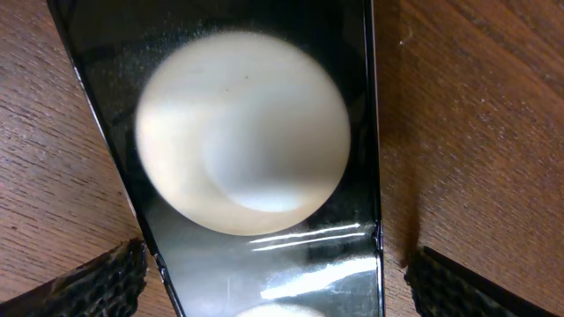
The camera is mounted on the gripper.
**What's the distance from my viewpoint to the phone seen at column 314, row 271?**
9.2 cm

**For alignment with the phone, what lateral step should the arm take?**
Right by 1.1 cm

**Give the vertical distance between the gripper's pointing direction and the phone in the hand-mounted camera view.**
Down by 0.1 cm

